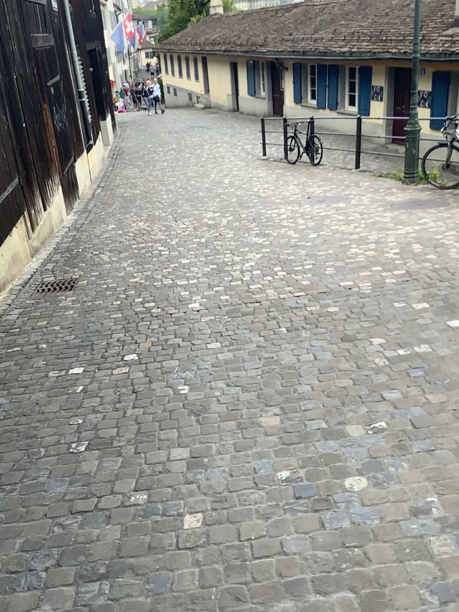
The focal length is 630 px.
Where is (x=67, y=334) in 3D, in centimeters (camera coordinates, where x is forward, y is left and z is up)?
(453, 117, -21)

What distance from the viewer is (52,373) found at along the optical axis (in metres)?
3.89

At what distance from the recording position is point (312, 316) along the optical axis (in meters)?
4.31

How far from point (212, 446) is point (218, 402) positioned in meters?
0.46

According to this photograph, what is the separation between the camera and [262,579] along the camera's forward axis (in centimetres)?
199

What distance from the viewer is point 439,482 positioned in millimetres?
2379

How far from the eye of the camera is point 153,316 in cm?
472

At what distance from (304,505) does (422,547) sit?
0.46 m

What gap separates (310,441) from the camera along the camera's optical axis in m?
2.80

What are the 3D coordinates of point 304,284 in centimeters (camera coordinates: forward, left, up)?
(494, -59, 17)

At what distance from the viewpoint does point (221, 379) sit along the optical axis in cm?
356

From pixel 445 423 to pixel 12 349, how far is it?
9.70 ft

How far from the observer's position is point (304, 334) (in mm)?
4031

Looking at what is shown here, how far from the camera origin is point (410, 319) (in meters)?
4.05

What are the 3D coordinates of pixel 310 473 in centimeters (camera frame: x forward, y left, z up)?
(255, -33, -69)

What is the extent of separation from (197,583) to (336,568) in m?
0.45
